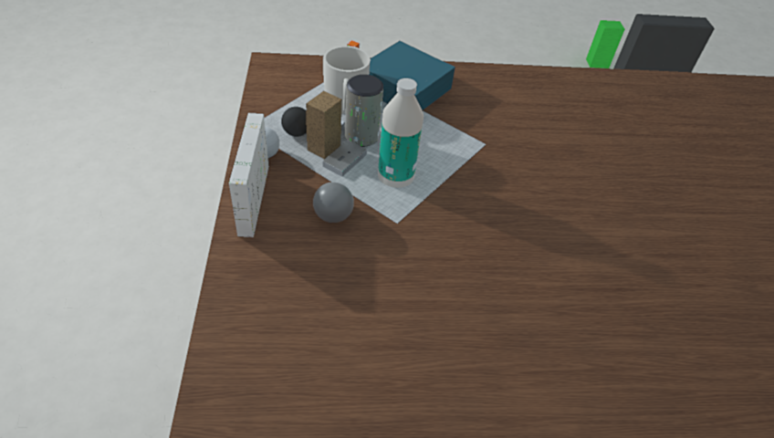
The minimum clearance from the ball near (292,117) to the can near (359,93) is 64 mm.
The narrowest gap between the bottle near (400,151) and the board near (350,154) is 40 mm.
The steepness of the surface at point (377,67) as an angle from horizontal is 1°.
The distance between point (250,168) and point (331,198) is 134 mm.
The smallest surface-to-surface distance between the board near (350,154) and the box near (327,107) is 8 mm.
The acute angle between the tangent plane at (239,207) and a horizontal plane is 90°.
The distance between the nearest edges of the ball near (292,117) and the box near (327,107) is 19 mm.
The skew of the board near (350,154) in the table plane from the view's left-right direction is 57°.
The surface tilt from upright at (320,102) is 90°.
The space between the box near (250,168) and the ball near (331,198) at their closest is 91 mm.
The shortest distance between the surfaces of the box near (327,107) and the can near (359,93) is 17 mm.
